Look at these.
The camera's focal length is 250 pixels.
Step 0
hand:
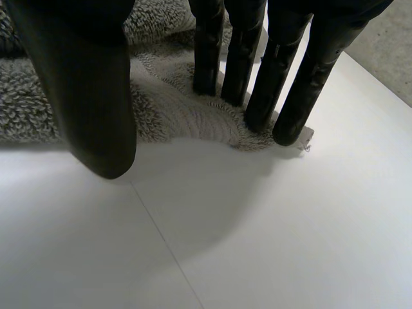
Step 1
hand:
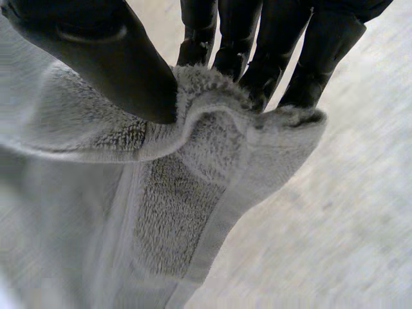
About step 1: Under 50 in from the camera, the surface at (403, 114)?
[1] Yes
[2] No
1
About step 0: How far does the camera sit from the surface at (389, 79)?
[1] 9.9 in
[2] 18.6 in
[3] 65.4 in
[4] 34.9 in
2
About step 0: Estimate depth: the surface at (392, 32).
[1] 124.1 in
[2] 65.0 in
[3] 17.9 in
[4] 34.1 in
3
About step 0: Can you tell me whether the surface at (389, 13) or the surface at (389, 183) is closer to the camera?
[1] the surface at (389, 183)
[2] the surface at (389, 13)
1
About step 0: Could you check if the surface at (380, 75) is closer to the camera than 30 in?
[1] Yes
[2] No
1
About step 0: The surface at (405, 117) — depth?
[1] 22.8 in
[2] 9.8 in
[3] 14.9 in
3
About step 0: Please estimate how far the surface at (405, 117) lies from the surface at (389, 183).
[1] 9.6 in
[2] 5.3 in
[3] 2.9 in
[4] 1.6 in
1
